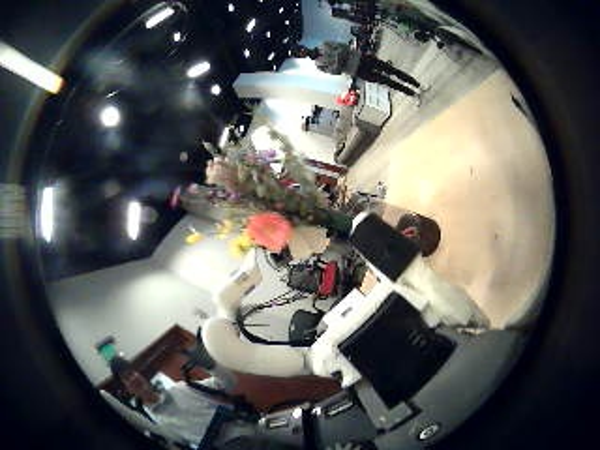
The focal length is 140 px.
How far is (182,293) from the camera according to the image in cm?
158.5

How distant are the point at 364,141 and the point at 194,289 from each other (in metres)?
4.570

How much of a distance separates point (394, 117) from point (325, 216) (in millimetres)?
2685

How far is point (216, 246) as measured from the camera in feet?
8.231

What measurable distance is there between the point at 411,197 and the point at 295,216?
0.474 meters

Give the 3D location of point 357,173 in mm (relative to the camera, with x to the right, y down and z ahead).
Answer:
(1521, -1192, 3223)

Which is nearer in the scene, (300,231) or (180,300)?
(300,231)

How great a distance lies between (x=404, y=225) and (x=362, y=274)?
1921 mm

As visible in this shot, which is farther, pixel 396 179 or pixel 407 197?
pixel 396 179

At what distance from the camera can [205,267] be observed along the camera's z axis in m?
2.097

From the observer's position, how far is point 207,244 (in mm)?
2491

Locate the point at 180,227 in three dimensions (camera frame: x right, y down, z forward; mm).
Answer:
(-2582, 138, 2639)

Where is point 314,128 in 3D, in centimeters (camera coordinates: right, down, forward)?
(59.7, -300.6, 403.0)

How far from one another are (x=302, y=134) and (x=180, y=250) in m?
4.670

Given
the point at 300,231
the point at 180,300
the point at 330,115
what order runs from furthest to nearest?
1. the point at 330,115
2. the point at 180,300
3. the point at 300,231

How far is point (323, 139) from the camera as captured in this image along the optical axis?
422.6cm

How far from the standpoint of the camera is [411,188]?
452 millimetres

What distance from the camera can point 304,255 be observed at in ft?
0.978

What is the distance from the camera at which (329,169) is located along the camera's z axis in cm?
442.8

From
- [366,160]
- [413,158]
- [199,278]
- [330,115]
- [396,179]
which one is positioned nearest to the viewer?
[413,158]

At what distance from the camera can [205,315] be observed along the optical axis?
143.1 centimetres

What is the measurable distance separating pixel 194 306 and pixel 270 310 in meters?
1.105

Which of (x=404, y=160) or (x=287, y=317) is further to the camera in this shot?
(x=287, y=317)
